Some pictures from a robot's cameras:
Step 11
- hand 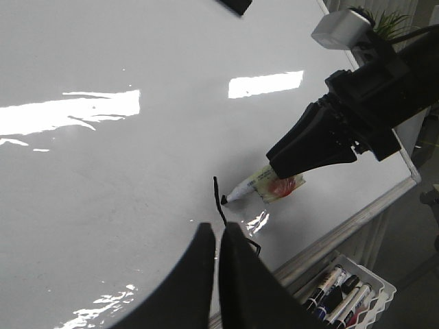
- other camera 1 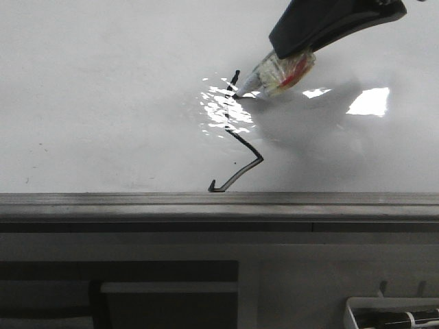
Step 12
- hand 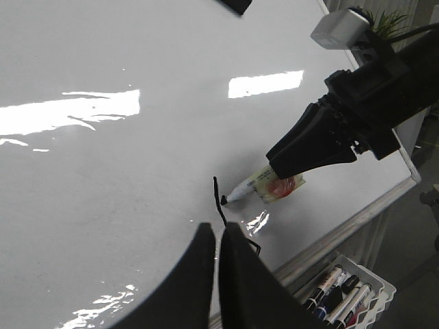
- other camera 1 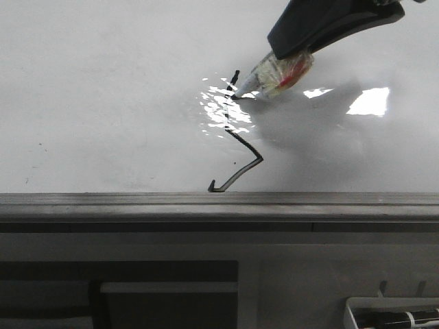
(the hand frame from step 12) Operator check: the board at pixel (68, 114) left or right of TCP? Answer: From what I can see, left.
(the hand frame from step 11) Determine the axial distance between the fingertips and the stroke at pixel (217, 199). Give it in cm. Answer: 20 centimeters along the approach axis.
